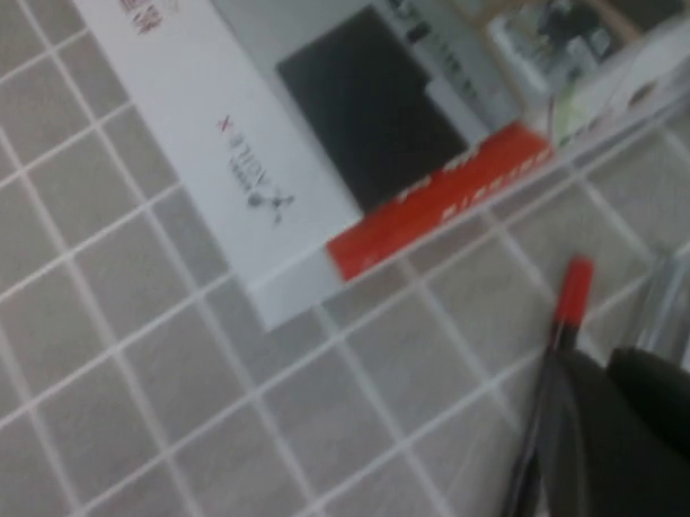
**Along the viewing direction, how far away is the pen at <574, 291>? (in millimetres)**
about 269 millimetres

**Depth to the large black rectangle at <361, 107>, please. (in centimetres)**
about 28.3 centimetres

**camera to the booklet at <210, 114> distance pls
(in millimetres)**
about 291 millimetres

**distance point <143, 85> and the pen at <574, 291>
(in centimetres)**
about 20.2 centimetres

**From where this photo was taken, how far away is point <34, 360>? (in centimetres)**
about 28.7 centimetres

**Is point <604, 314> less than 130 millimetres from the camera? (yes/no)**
no

